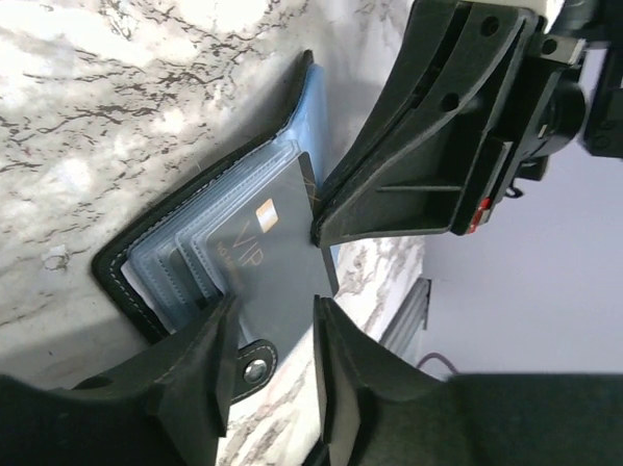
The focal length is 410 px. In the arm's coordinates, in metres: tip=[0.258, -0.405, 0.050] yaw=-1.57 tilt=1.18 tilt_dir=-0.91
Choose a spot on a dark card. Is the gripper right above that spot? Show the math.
Dark card: at (267, 259)
Spot straight below the gripper: (247, 300)
Offset right in the picture ~ 0.010 m
Offset up in the picture ~ 0.014 m
Picture right, in the arm's axes = (cos(yaw), sin(yaw)) = (cos(-1.57), sin(-1.57)) = (0.001, -1.000)
Picture up, in the arm's axes = (-sin(yaw), cos(yaw)) = (1.000, 0.001)
Move = offset right * picture right + offset up * picture up = 0.010 * (0.001, -1.000) + 0.014 * (1.000, 0.001) = (0.014, -0.010) m
New position = tip + move = (0.258, -0.405) + (0.014, -0.010) = (0.272, -0.415) m
Distance to move = sqrt(0.014**2 + (-0.010)**2) = 0.017 m
Lined up (within 0.02 m)? 0.017 < 0.02, so yes
